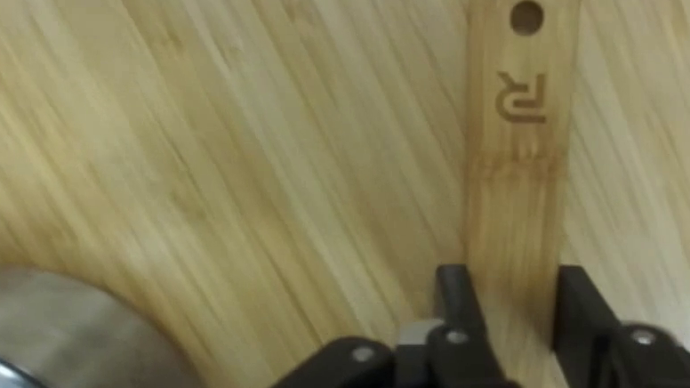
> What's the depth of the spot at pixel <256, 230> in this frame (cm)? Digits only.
18.1
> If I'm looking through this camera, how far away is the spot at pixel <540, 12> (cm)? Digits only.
14.8
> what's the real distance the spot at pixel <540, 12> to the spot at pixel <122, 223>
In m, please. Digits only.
0.123
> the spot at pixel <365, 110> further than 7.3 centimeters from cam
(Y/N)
Y
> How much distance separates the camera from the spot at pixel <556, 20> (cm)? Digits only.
14.5
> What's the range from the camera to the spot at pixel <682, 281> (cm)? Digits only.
16.7
